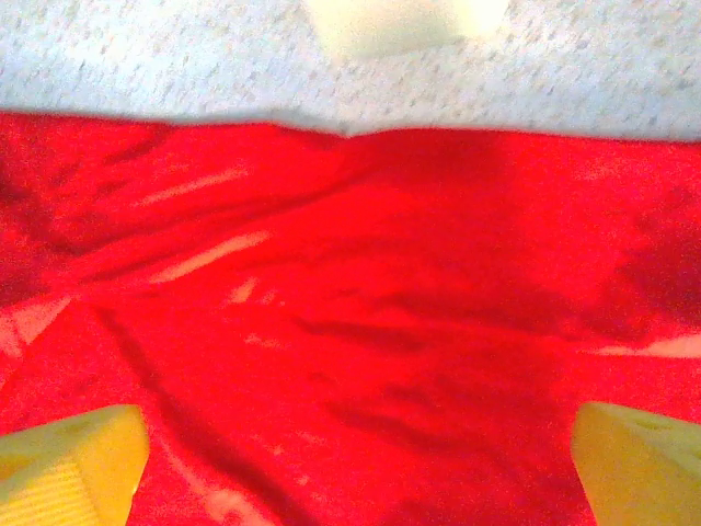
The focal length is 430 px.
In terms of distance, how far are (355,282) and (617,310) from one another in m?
0.14

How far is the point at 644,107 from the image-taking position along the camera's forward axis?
0.24 meters

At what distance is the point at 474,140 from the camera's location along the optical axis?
0.803 ft

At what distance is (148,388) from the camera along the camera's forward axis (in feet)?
0.84

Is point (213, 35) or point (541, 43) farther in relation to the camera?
point (213, 35)

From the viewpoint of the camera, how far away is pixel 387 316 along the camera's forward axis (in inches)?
9.53

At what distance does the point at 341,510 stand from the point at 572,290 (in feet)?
0.57

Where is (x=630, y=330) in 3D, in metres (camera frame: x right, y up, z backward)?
(0.147, -0.033, -0.224)

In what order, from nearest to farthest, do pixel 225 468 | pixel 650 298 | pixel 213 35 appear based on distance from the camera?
pixel 650 298 → pixel 225 468 → pixel 213 35

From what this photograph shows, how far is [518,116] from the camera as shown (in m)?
0.25

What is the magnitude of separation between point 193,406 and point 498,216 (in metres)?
0.21

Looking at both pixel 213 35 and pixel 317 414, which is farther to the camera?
pixel 213 35

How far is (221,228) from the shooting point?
25.6cm

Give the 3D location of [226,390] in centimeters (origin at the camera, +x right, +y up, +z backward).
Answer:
(-7.3, -7.2, -24.9)

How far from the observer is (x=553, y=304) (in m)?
0.23

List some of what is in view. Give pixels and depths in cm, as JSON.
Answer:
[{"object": "red cloth", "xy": [360, 274], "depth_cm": 24.6}]

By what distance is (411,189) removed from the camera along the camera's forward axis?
0.805 ft

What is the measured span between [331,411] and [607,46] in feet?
0.86
